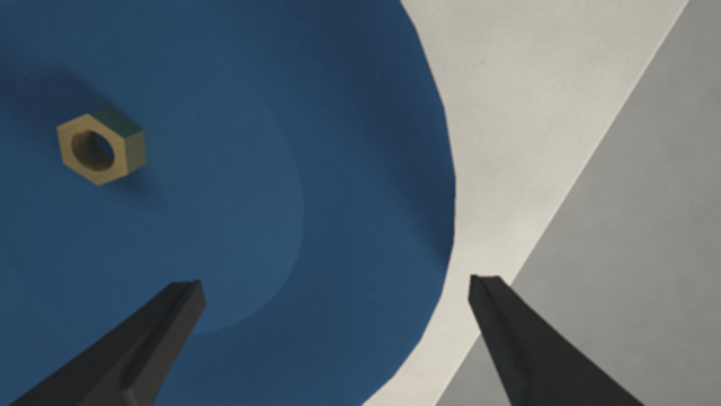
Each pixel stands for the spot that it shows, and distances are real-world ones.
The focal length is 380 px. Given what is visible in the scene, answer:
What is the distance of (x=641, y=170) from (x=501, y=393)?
82.0 centimetres

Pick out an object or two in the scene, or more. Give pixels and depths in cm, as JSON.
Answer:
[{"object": "nut", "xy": [88, 150], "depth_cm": 11.7}, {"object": "plate", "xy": [227, 192], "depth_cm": 12.6}]

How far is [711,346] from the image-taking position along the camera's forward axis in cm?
113.1

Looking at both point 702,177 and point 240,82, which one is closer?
point 240,82

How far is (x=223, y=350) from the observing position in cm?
15.3

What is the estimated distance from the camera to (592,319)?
1.112 meters

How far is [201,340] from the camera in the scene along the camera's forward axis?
15.4 cm

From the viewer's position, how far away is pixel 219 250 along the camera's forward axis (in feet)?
0.445

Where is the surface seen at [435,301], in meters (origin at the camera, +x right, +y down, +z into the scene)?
(0.023, 0.030, 0.114)

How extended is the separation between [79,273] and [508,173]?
6.33 inches

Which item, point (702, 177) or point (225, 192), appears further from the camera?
point (702, 177)

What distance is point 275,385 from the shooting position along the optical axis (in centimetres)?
14.7

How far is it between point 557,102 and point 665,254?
46.54 inches

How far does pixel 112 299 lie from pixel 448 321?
0.133m

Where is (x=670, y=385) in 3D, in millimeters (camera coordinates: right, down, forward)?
(992, 581, 1206)

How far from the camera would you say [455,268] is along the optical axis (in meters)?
0.140

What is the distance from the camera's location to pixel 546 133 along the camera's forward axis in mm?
117

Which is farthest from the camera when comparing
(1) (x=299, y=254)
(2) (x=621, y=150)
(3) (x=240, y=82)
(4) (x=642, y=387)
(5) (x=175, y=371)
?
(4) (x=642, y=387)
